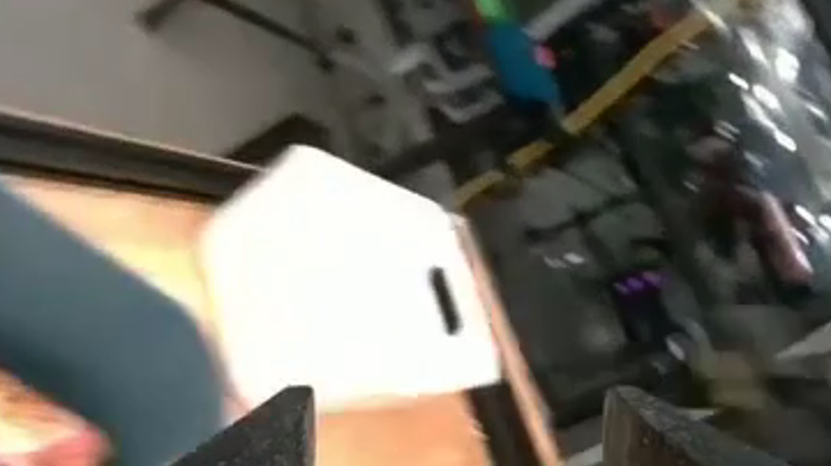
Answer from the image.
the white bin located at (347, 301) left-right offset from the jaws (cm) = left by 3.2
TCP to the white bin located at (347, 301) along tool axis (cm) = 26.1
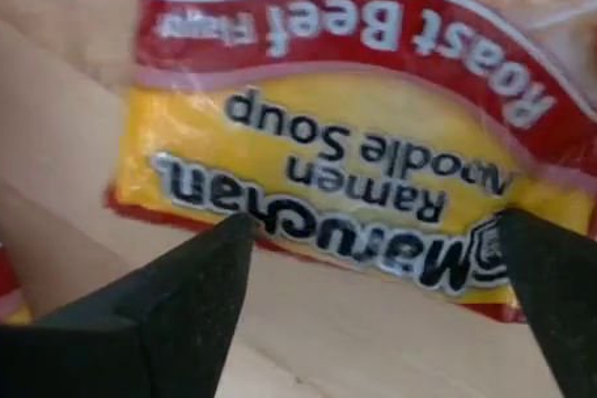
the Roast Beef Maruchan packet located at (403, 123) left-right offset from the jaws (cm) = right by 0.4
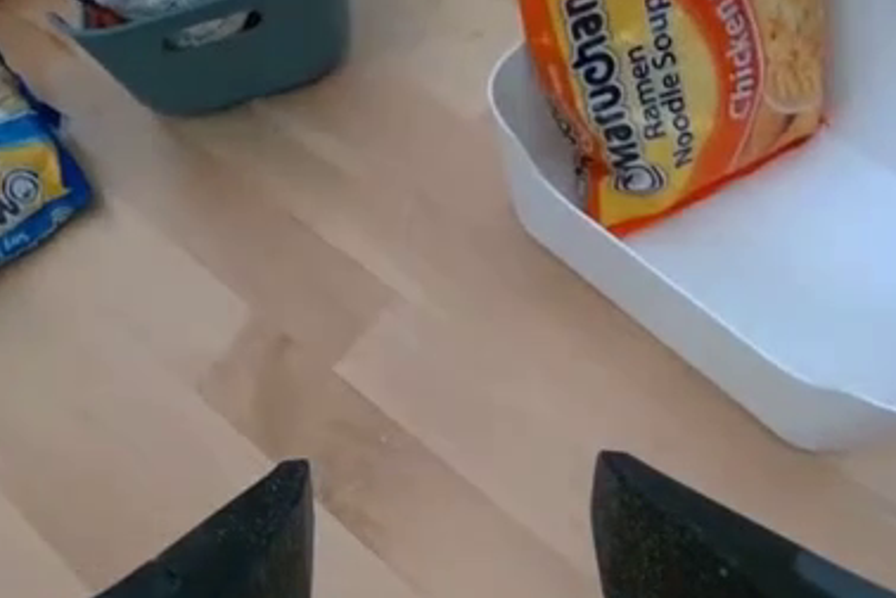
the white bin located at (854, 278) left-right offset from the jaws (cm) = right by 18.6
